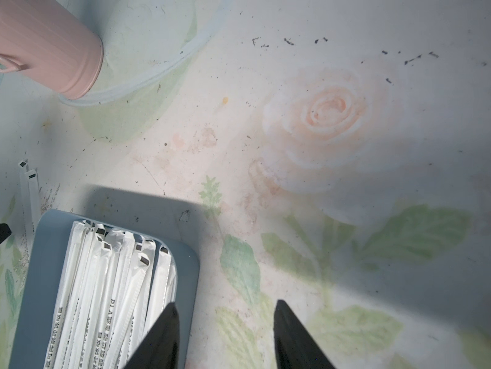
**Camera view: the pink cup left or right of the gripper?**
Left.

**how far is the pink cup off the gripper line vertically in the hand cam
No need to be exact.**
Up 13 cm.

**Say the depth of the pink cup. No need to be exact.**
21 cm.

